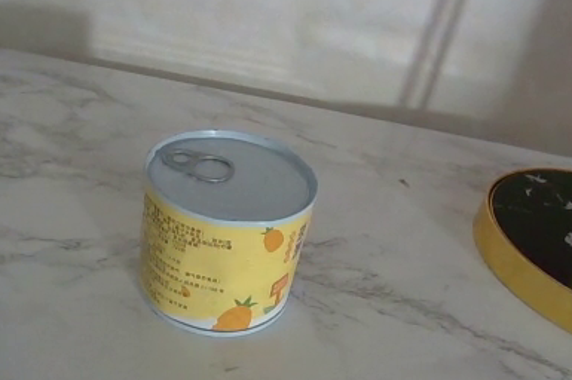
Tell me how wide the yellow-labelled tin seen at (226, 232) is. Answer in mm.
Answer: The width of the yellow-labelled tin seen at (226, 232) is 67 mm.
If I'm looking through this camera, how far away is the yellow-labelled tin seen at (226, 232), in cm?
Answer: The distance between the lens and the yellow-labelled tin seen at (226, 232) is 22.5 cm.
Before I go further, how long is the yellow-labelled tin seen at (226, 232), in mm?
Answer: The object referred to as the yellow-labelled tin seen at (226, 232) is roughly 95 mm long.
